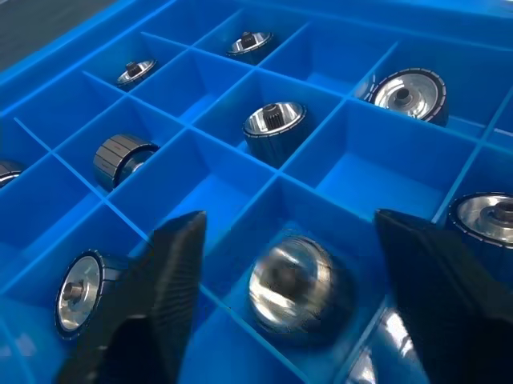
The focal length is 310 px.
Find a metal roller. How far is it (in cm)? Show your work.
Position in the image: (122, 155)
Edges: (97, 179), (138, 138)
Size in the image = sqrt((138 - 97)^2 + (179 - 138)^2) = 58 px
True size ≈ 3.1 cm
Distance from the camera = focal length * true size / size in the image = 310 * 3.1 / 58 = 16.6 cm
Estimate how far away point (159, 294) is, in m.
0.063
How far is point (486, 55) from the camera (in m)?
0.135
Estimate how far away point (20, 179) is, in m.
0.156
